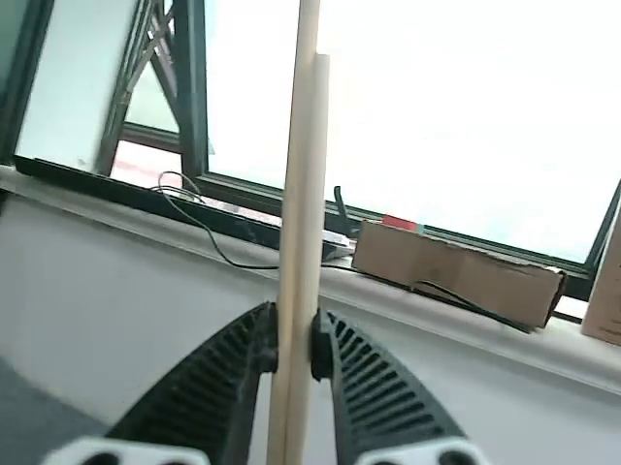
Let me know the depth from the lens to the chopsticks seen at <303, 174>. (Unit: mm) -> Looks like 127 millimeters.
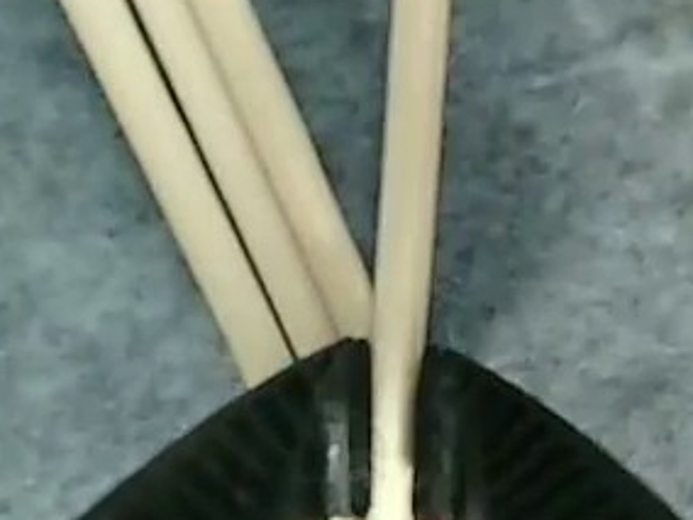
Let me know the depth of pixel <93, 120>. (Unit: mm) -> Looks like 120 millimeters.
